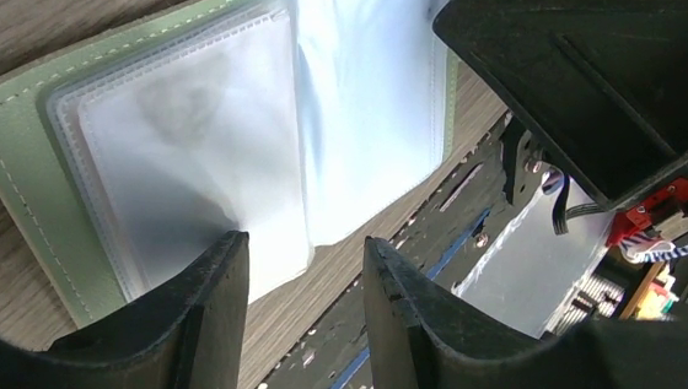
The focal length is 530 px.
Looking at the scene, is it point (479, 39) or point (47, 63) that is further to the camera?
point (479, 39)

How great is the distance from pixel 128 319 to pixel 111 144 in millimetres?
41

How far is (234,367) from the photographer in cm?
11.9

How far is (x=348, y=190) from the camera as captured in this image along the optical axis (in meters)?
0.183

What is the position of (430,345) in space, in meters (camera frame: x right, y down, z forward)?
(0.011, 0.020, 0.071)

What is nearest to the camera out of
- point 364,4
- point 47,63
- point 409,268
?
point 47,63

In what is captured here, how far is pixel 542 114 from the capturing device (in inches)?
6.67

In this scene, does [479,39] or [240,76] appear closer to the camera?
[240,76]

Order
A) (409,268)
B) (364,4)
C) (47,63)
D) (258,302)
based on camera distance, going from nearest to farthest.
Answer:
(47,63) → (409,268) → (364,4) → (258,302)

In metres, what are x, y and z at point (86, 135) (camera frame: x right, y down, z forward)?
(-0.051, -0.012, 0.102)

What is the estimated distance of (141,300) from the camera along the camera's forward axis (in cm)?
9.3

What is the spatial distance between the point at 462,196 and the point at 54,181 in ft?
0.737

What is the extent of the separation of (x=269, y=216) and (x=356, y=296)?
107 mm

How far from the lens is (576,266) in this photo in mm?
678

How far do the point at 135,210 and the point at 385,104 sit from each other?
90 millimetres

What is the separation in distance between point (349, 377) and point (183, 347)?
21.8cm

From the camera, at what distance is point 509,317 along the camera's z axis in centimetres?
51.4

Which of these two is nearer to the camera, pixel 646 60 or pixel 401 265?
pixel 401 265

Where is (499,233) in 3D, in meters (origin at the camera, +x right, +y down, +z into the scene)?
(0.103, 0.026, 0.362)

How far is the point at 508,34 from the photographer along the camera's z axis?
6.41 inches

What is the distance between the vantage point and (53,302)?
124mm

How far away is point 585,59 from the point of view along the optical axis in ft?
0.518

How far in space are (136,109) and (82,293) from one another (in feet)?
0.156
